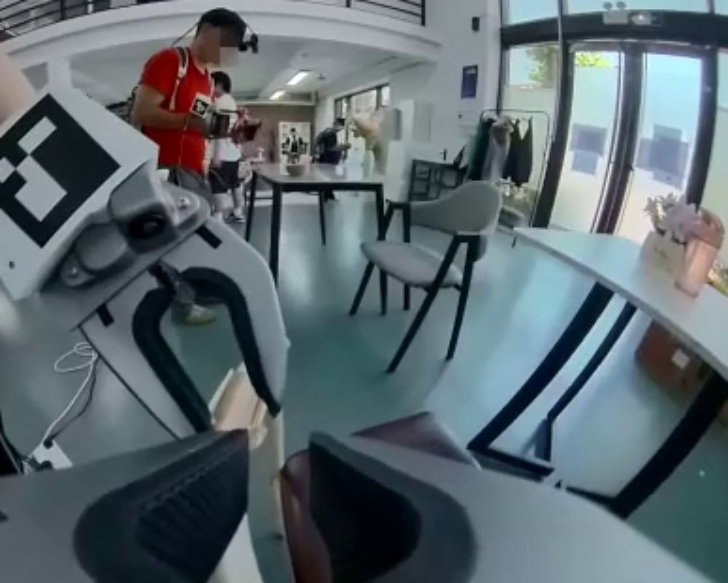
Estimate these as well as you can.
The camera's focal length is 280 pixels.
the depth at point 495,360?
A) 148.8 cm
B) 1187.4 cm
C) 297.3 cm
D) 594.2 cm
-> A
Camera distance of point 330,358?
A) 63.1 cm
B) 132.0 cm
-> B
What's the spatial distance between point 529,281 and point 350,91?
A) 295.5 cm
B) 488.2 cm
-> B
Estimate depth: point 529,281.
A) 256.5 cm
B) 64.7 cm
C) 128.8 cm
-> A
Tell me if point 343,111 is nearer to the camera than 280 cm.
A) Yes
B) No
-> B
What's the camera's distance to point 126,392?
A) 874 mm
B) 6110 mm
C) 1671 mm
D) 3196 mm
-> A
